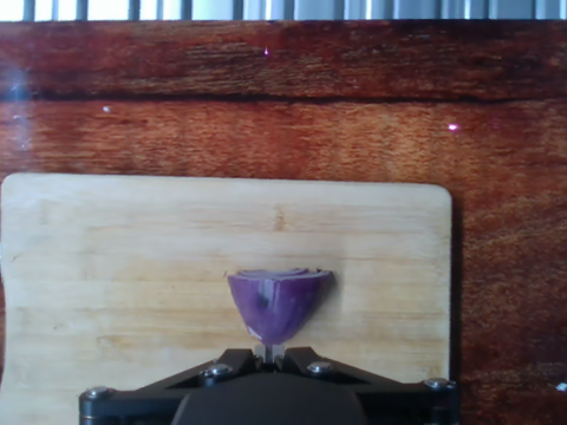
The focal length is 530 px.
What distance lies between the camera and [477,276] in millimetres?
427

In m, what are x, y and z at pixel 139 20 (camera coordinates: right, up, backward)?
(-0.111, 0.148, -0.412)

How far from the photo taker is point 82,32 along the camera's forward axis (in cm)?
40.9

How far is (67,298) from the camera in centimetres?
39.2

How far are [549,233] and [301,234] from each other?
201mm

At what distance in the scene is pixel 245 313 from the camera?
387 millimetres

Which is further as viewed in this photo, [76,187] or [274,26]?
[274,26]

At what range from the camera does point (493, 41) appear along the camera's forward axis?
0.428 m

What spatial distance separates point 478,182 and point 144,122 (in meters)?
0.268

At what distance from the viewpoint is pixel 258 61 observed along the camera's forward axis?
417 mm

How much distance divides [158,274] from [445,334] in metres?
0.221

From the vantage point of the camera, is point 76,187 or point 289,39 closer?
point 76,187

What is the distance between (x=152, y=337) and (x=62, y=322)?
2.63 inches

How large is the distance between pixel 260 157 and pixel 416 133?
0.411 ft

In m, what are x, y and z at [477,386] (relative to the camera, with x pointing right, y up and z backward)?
(0.153, -0.137, -0.425)

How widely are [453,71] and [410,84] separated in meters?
0.036

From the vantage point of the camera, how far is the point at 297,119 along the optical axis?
419mm

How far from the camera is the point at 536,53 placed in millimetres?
429

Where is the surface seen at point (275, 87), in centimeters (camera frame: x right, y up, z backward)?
(-0.6, 9.8, -41.8)

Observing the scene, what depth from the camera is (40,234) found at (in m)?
0.391
